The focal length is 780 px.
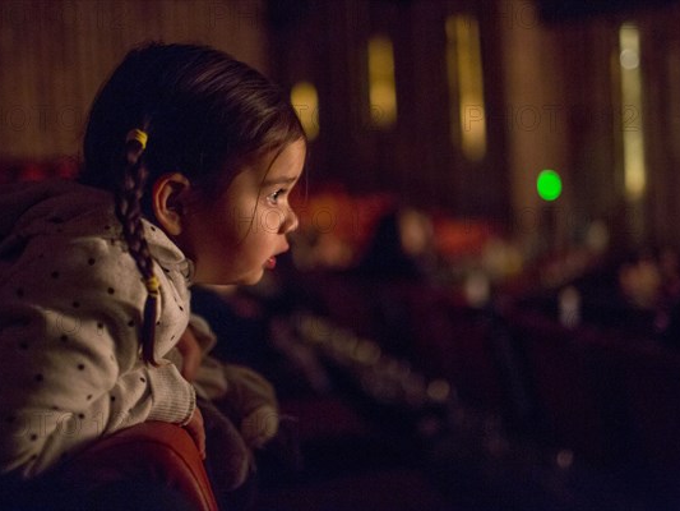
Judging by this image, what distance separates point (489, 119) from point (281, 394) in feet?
16.2

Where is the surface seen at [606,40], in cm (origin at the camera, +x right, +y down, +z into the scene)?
(212, -171, 624)

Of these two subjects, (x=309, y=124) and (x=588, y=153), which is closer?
(x=588, y=153)

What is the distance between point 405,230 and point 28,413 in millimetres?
4568

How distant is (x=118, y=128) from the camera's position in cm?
87

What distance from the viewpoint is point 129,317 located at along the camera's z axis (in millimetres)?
741

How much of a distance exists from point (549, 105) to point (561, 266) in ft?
5.29

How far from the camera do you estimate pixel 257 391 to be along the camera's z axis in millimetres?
1115

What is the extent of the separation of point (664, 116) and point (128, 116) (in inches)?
227

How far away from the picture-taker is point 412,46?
7111mm

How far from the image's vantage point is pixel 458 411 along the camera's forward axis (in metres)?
3.46

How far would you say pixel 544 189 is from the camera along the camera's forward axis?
647 cm

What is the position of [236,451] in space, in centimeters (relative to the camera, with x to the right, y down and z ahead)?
(-12, 24, 94)

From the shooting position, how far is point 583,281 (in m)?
4.96

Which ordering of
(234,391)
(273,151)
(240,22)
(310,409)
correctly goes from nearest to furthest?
(273,151)
(234,391)
(310,409)
(240,22)

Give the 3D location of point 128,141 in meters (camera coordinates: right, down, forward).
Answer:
(-0.22, -0.12, 0.81)

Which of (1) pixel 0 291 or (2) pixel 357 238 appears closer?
(1) pixel 0 291

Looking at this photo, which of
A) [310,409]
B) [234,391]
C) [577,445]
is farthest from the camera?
[577,445]

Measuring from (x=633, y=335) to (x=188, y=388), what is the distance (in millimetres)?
1624

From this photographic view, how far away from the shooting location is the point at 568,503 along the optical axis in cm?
255

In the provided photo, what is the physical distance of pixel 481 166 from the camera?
667 centimetres

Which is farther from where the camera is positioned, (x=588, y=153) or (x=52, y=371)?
(x=588, y=153)

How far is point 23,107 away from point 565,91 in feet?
14.6
